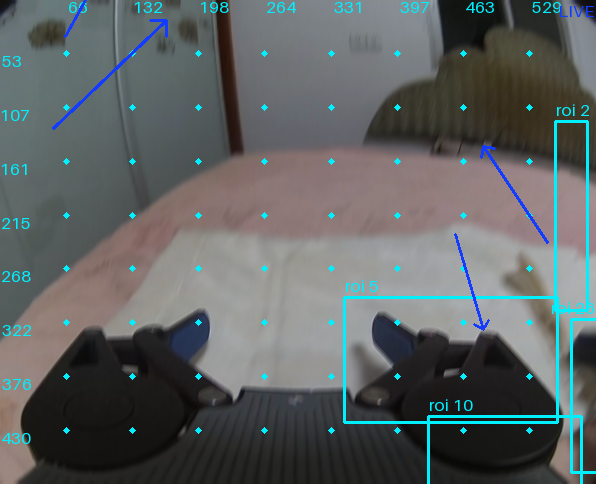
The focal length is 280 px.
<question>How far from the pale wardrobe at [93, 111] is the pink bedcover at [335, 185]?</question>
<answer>Roughly 730mm.</answer>
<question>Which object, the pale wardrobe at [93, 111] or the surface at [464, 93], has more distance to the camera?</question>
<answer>The surface at [464, 93].</answer>
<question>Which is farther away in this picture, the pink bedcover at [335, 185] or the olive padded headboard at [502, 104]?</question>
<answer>The olive padded headboard.</answer>
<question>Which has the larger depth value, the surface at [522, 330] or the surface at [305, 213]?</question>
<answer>The surface at [305, 213].</answer>
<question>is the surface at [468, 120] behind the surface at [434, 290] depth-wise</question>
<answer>Yes.</answer>
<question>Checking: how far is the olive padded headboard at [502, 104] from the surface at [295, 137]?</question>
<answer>Roughly 1280mm.</answer>
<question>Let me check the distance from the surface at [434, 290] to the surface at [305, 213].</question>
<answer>Roughly 210mm.</answer>
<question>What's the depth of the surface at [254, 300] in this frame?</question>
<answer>Roughly 206mm.</answer>
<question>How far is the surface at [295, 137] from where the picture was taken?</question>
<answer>Roughly 1535mm.</answer>
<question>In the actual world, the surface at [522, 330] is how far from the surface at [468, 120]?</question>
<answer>Roughly 1535mm.</answer>
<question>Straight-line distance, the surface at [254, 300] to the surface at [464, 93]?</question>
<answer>Roughly 1616mm.</answer>
